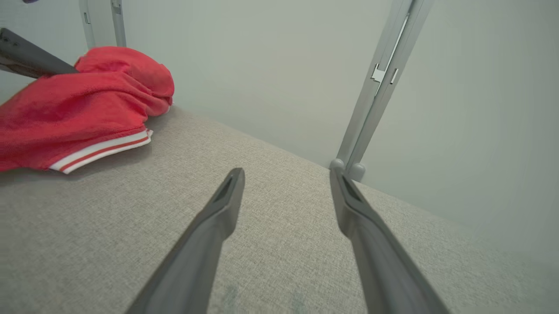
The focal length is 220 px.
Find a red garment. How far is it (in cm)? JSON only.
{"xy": [72, 119], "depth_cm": 18.9}
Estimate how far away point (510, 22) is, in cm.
35.4
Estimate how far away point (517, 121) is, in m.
0.401
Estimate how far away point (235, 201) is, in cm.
8.8
